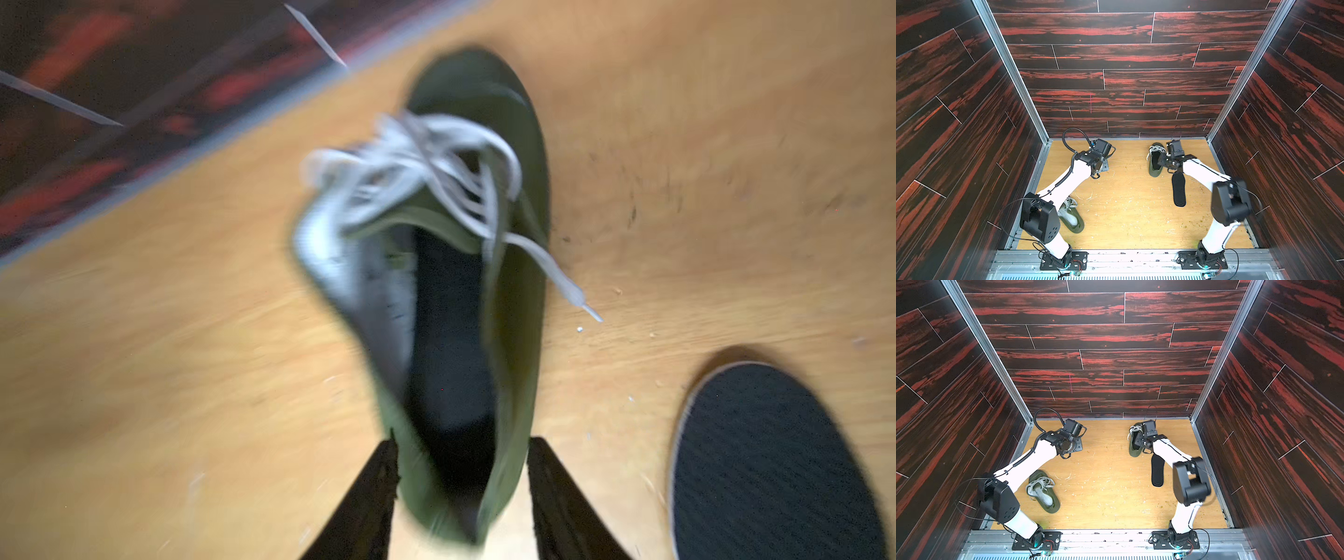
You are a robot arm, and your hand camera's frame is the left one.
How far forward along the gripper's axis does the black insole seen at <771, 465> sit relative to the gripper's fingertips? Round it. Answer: 3 centimeters
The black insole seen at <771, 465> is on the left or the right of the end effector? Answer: right
